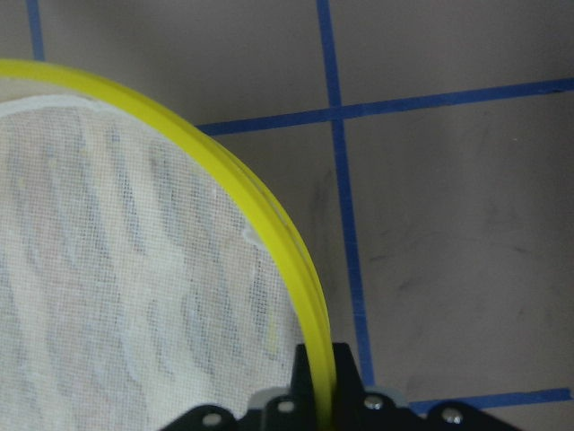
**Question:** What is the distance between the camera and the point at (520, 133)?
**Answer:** 32.2 cm.

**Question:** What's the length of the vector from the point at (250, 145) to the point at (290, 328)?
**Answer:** 20.4 cm.

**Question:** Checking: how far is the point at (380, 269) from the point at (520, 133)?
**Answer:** 15.2 cm.

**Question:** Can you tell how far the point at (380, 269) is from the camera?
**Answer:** 32.8 cm.

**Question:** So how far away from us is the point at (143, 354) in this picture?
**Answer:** 16.9 cm.

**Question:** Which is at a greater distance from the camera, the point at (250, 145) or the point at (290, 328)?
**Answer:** The point at (250, 145).

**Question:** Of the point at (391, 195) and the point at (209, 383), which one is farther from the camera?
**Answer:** The point at (391, 195).

